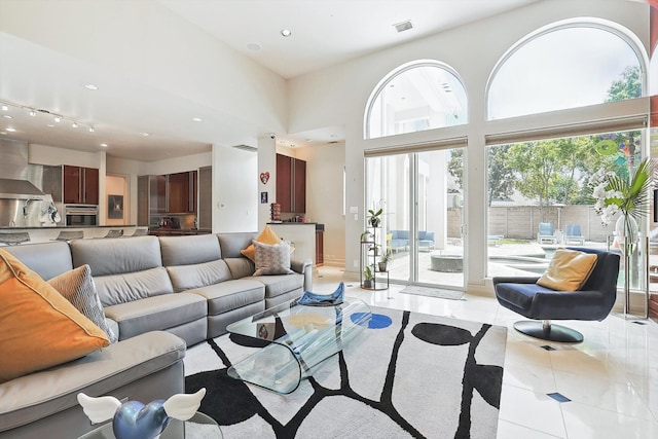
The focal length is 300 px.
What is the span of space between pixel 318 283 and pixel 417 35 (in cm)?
442

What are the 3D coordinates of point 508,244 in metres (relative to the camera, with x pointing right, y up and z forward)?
(2.66, -0.37, 4.46)

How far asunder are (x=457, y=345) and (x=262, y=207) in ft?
16.1

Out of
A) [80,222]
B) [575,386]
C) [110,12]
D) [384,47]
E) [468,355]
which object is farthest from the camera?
[80,222]

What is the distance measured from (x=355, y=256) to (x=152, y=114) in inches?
166

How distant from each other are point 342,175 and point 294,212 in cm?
148

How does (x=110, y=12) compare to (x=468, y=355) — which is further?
(x=110, y=12)

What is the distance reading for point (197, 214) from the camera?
7676 millimetres

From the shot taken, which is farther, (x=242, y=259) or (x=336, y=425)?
(x=242, y=259)

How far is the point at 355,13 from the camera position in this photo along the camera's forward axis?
430cm

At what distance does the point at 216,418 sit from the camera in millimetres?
1695

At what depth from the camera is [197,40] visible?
4492 mm

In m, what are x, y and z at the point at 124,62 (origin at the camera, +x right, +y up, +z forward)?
(-2.47, 1.90, 3.63)

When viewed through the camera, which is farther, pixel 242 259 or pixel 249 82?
pixel 249 82

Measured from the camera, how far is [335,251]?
7.09 meters

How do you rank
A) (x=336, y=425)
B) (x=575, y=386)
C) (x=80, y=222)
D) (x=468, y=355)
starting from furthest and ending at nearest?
(x=80, y=222) → (x=468, y=355) → (x=575, y=386) → (x=336, y=425)

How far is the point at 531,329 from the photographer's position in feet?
9.79

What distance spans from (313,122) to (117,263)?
4354mm

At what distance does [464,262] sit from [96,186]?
28.9ft

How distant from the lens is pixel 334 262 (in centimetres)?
707

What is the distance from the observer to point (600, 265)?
2.73m

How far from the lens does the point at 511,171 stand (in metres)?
4.42

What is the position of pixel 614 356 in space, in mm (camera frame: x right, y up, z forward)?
(2351, -1127, 2477)
